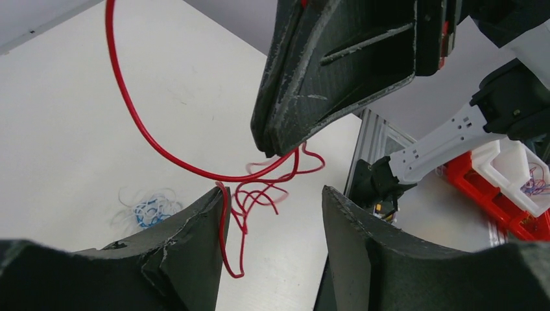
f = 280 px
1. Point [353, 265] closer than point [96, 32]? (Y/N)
Y
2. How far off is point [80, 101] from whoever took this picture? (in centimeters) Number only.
50.2
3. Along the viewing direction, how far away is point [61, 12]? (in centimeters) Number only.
57.1
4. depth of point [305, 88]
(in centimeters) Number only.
10.0
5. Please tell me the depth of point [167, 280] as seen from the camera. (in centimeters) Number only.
6.6
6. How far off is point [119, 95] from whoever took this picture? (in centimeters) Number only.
54.0
